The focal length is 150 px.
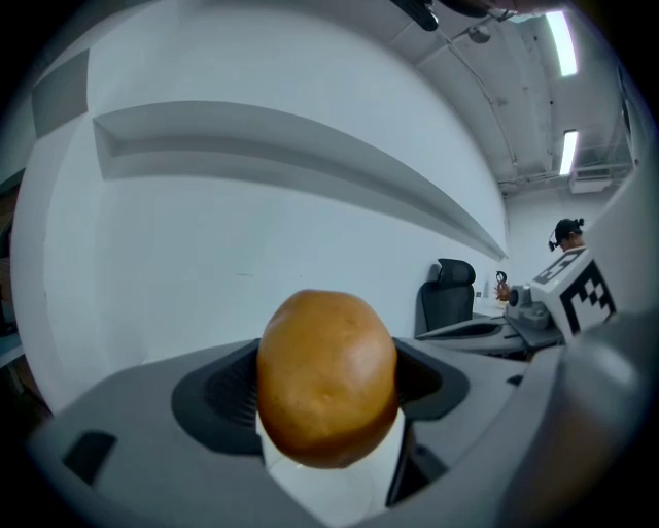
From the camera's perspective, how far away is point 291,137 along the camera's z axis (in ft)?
1.308

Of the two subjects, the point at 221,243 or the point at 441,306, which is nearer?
the point at 221,243

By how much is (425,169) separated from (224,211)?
78.6cm

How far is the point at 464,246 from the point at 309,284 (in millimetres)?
1439

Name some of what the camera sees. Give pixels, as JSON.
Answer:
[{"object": "food", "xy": [326, 374]}]

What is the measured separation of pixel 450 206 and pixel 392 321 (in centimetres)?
76.6

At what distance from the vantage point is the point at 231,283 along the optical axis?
1.320 feet

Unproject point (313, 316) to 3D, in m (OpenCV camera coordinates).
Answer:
(-0.009, 0.028, 0.082)

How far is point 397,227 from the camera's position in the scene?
69.4 centimetres

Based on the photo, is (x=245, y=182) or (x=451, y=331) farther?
(x=245, y=182)

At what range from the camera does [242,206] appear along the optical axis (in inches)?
16.07

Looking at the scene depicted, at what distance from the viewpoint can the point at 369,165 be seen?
1.749 ft

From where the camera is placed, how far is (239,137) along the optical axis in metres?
0.373

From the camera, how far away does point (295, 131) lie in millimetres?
371

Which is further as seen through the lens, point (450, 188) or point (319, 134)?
point (450, 188)

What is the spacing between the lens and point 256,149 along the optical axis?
41.1 cm

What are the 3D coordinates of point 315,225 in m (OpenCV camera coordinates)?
(-0.047, -0.130, 0.512)

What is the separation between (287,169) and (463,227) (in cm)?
148.7
